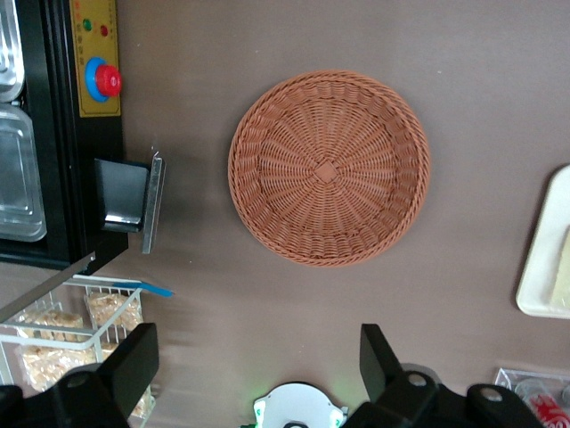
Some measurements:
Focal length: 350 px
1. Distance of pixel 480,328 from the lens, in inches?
24.7 in
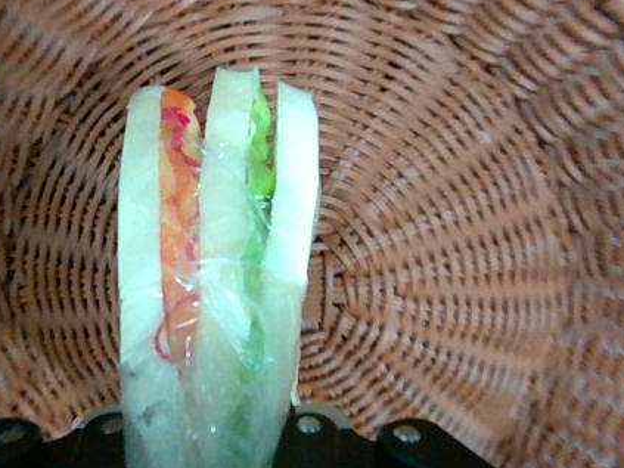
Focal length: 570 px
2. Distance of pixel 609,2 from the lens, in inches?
6.6 in
